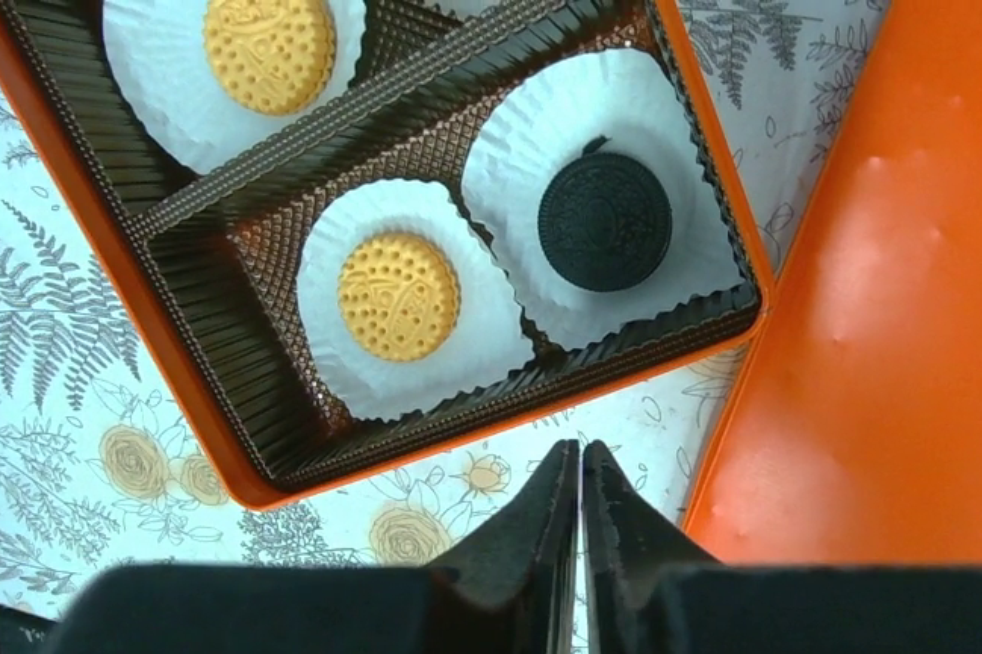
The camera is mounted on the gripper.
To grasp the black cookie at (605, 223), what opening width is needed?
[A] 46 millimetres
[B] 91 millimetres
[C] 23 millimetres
[A] 46 millimetres

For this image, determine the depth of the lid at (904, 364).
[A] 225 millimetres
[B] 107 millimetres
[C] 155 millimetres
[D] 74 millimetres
[A] 225 millimetres

